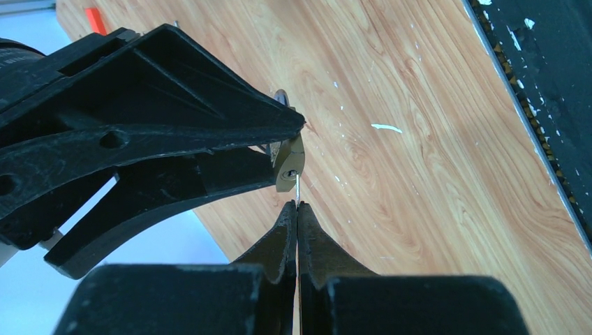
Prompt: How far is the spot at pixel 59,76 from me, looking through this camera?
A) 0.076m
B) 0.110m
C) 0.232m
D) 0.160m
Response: B) 0.110m

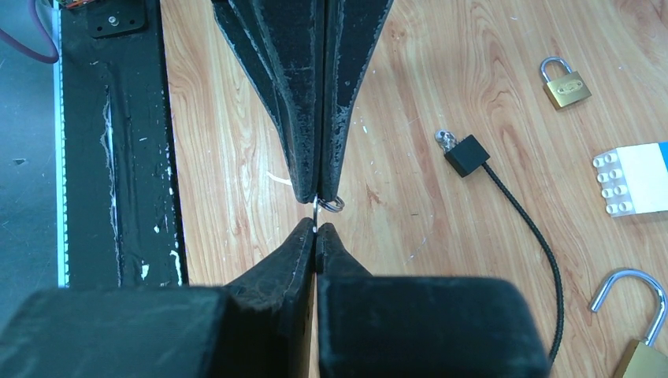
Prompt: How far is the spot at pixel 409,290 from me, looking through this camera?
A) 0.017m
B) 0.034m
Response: B) 0.034m

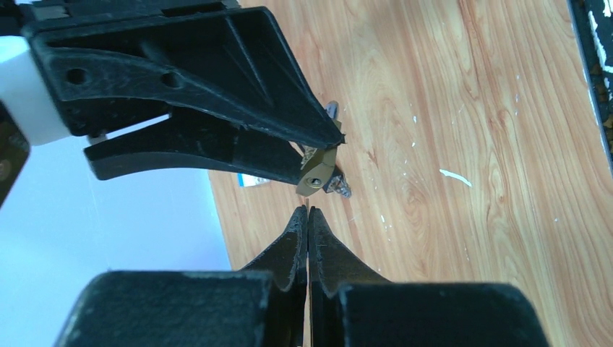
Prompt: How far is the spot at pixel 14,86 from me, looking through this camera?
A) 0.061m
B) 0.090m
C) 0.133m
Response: C) 0.133m

